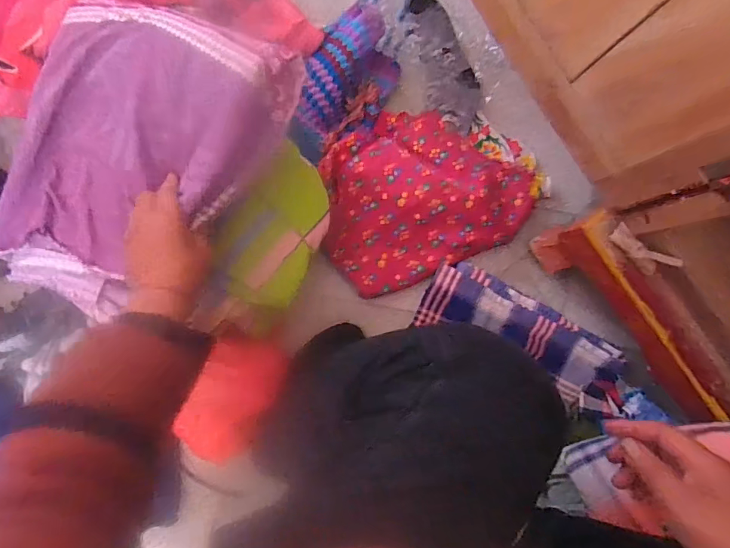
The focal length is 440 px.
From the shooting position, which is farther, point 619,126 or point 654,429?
point 619,126

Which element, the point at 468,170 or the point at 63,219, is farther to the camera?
the point at 468,170

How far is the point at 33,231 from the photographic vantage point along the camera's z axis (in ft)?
1.64

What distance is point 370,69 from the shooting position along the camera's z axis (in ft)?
2.23

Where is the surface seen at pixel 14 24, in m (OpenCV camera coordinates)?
(-0.426, -0.303, 0.529)

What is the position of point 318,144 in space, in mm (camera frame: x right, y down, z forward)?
(-69, -192, 659)

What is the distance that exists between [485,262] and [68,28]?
0.63m

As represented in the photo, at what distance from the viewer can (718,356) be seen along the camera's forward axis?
560 millimetres

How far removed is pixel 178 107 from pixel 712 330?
0.68 metres

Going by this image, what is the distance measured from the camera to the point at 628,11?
1.373 feet

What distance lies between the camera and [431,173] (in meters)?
0.66

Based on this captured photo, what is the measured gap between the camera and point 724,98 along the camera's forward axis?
394mm

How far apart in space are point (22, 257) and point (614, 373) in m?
0.84

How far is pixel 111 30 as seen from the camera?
1.555 ft

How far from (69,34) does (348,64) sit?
0.35 m

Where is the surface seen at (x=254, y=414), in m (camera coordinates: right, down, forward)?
(-0.144, 0.183, 0.570)

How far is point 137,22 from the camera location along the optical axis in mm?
466

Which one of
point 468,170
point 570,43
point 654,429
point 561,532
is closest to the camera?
point 654,429

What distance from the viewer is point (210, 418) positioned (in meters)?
0.57

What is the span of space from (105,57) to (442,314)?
0.54 m

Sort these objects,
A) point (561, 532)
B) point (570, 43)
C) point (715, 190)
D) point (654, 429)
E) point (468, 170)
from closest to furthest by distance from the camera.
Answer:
1. point (654, 429)
2. point (715, 190)
3. point (570, 43)
4. point (561, 532)
5. point (468, 170)

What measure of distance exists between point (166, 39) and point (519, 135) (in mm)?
583

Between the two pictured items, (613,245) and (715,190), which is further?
(613,245)
